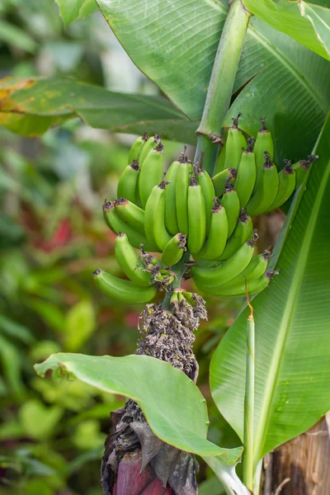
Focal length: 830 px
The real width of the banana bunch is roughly 41 centimetres.
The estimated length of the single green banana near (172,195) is 14 centimetres.
